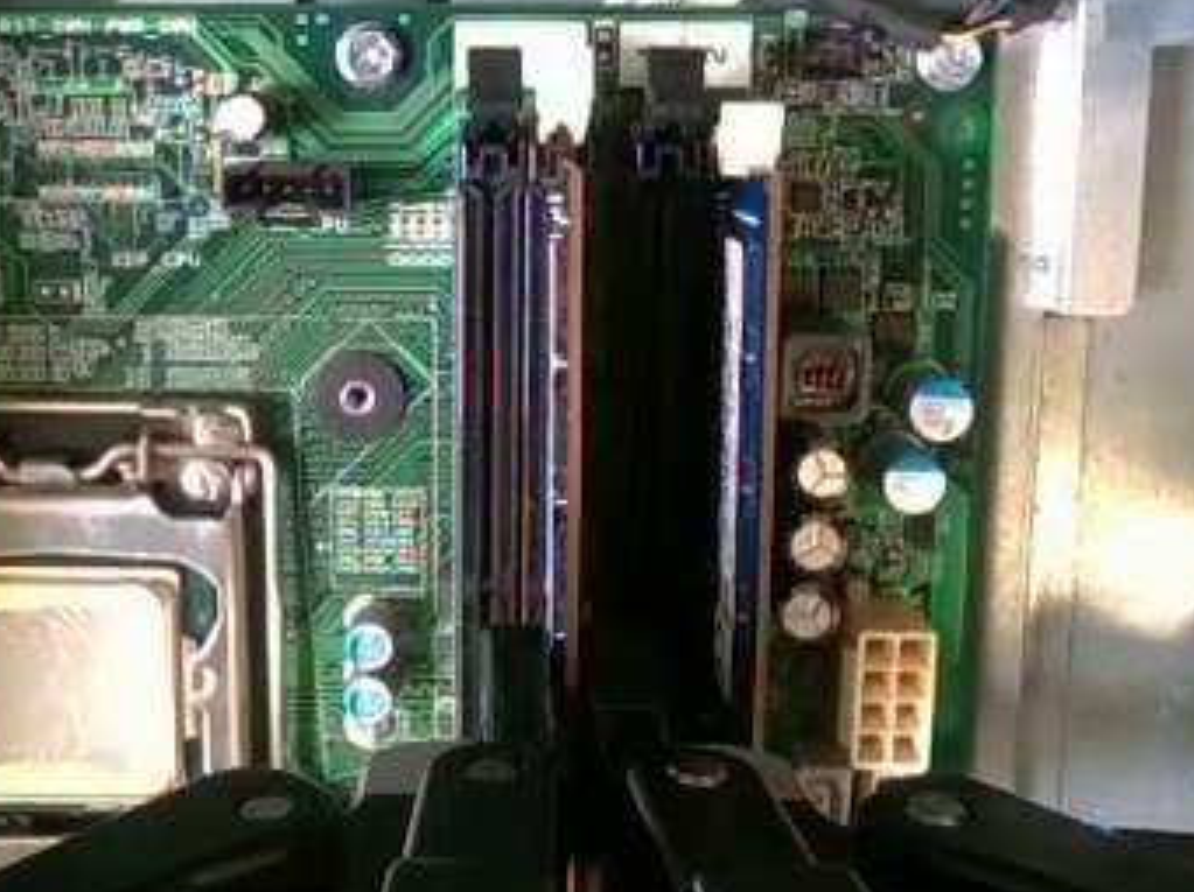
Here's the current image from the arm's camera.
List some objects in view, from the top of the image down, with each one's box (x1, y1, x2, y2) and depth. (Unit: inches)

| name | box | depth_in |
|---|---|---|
| blue capacitor | [893, 364, 977, 444] | 6.7 |
| blue capacitor | [865, 434, 949, 518] | 6.7 |
| blue capacitor | [343, 595, 399, 675] | 6.9 |
| blue capacitor | [343, 675, 396, 731] | 7.0 |

